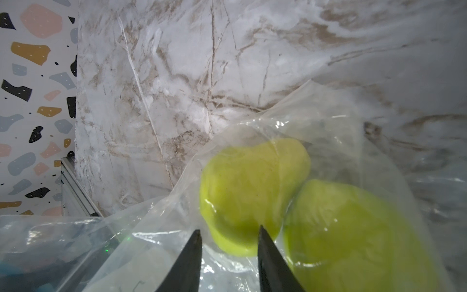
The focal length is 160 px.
In the gripper's forward direction, the gap from the tips to the green pear at <255, 204> measures 0.7 centimeters.
Centering the tool tip on the green pear at <255, 204> calls for a sideways translation of 1.4 centimeters to the right.
